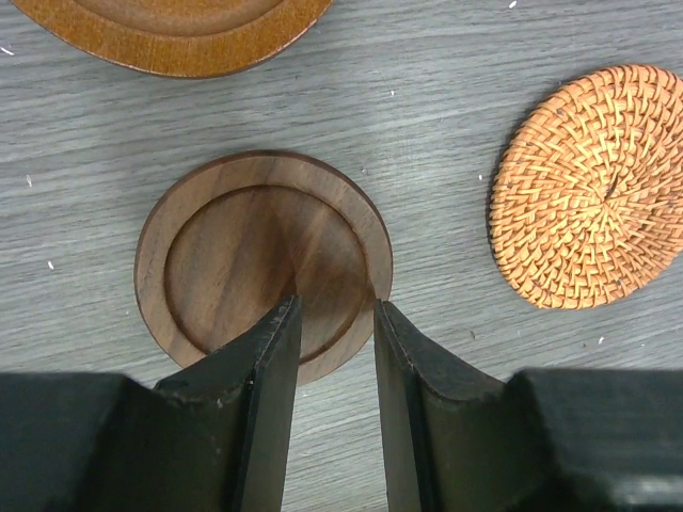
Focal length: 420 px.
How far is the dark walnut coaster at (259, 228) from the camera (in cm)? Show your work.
Physical span ≈ 8.7 cm
Edges: (139, 244), (391, 283)
Apparent span = √((391 - 139)² + (283 - 244)²) = 255 px
Distance from the camera = focal length × physical span / apparent span = 420 × 8.7 / 255 = 14.3 cm
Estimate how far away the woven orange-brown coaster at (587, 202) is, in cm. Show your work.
Physical span ≈ 9.4 cm
Edges: (586, 76), (586, 306)
Apparent span = 306 - 76 = 230 px
Distance from the camera = focal length × physical span / apparent span = 420 × 9.4 / 230 = 17.2 cm
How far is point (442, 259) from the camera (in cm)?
16.5
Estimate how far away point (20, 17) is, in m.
0.113
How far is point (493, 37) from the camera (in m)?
0.141
